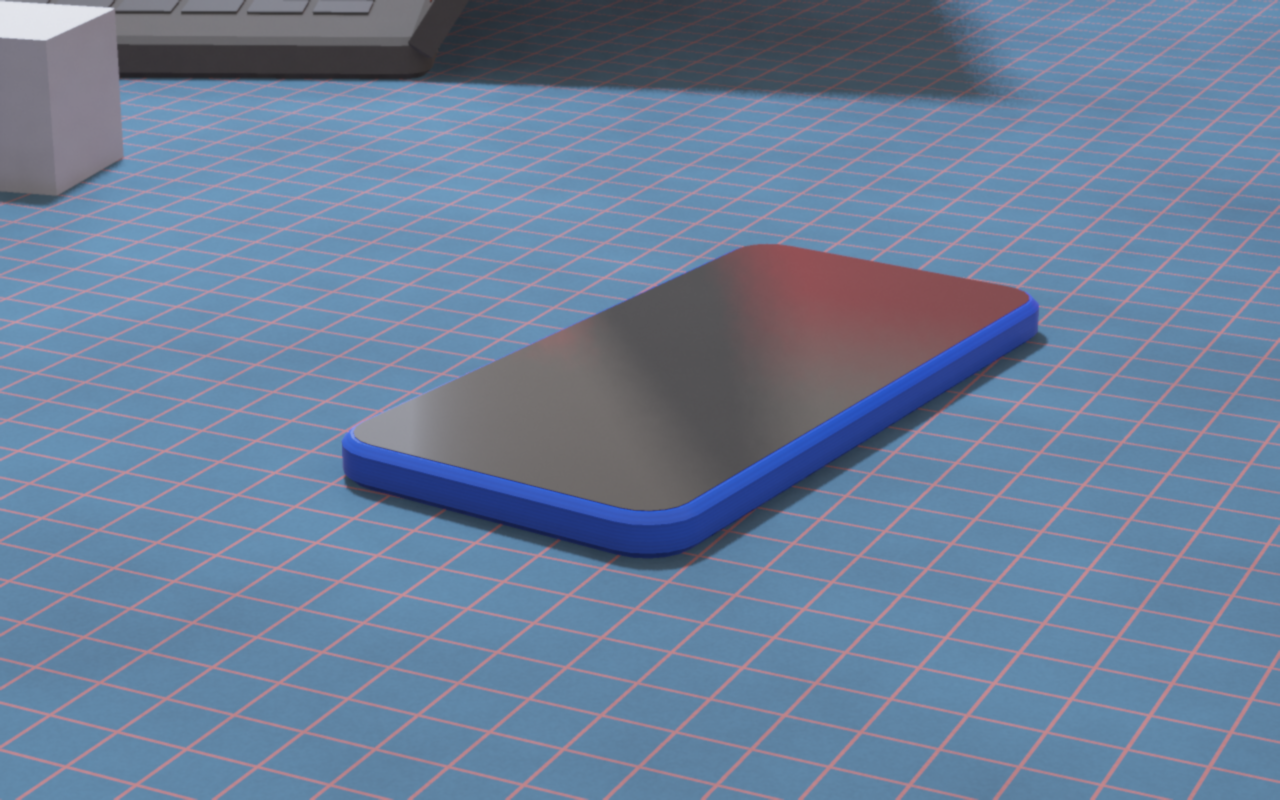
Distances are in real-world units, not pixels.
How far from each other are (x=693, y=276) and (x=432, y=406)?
9.2 cm

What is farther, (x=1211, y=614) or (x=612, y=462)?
(x=612, y=462)

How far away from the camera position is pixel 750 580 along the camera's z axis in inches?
16.83

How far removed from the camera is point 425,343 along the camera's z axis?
537 mm

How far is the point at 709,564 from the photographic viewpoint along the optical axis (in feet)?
1.422

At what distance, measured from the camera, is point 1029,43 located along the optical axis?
801mm

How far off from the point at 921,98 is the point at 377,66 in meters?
0.151

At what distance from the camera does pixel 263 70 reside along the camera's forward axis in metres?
0.750

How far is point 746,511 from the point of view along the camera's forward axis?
0.450 meters

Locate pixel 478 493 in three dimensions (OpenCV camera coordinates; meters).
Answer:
(-0.027, 0.016, 0.447)

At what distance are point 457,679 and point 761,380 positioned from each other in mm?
119

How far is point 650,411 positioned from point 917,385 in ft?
0.176

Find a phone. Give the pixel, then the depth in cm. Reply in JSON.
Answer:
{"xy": [690, 398], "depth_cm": 48.3}

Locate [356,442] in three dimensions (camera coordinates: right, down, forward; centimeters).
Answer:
(-4.9, 0.7, 46.2)

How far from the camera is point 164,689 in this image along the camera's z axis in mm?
390

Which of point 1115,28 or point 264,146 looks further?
point 1115,28

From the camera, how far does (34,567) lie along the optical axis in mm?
431

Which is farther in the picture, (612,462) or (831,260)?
(831,260)
